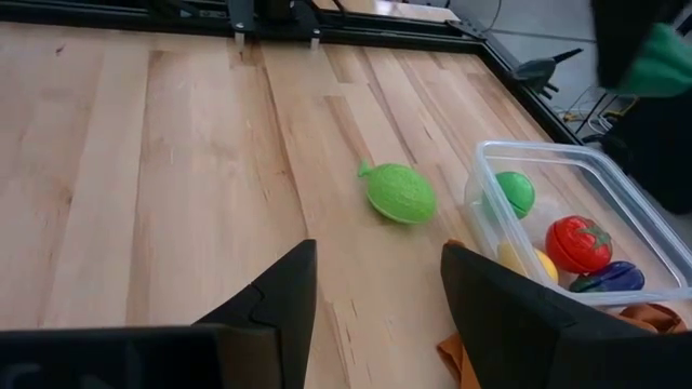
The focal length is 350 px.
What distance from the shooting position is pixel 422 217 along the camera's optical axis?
1.048 feet

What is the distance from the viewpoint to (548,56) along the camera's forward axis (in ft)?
9.748

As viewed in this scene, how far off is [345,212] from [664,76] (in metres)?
0.254

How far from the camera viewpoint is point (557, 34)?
3.298 meters

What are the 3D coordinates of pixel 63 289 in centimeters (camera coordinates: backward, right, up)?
(-23.9, -19.3, -6.3)

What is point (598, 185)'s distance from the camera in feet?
1.249

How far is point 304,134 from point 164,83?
17.0 cm

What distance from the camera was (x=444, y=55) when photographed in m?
0.601

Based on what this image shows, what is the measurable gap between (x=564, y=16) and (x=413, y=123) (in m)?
4.292

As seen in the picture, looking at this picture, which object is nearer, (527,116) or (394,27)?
(527,116)

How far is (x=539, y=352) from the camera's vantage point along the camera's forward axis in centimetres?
6.4

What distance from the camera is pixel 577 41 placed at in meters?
3.329

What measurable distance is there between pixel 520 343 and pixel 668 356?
2.9cm

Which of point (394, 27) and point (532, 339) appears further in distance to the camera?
point (394, 27)

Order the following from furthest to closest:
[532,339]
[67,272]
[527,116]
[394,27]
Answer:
1. [394,27]
2. [527,116]
3. [67,272]
4. [532,339]

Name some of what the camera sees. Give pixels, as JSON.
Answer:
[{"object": "small green ball", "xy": [515, 192]}]

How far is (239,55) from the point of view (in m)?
0.465

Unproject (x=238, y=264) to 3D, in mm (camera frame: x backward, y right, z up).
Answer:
(-279, -84, -53)
